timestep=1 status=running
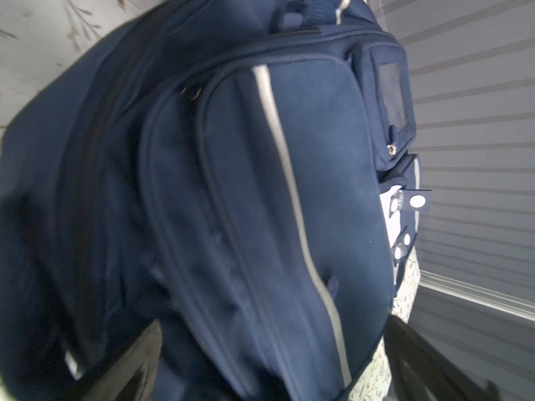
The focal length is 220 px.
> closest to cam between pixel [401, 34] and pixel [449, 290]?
Pixel [401, 34] is in front.
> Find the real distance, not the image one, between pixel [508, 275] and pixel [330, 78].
843 mm or so.
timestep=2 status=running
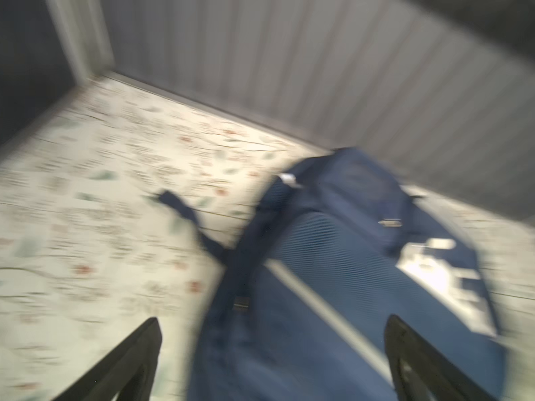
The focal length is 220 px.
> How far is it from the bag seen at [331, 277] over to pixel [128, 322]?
About 233 mm.
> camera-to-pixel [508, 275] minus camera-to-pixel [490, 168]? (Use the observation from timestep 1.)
Pixel [508, 275] sits 153 mm further back.
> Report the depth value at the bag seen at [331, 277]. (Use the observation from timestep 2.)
Approximately 223 mm.
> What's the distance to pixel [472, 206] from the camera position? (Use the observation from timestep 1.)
543 mm.
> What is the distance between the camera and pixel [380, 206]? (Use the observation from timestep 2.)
325 mm, roughly.
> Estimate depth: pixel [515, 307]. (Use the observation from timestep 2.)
437 mm or so.
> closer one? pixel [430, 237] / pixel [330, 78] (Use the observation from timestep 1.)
Pixel [330, 78], by the look of it.
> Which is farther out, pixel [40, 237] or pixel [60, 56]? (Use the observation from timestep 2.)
I'd go with pixel [60, 56].
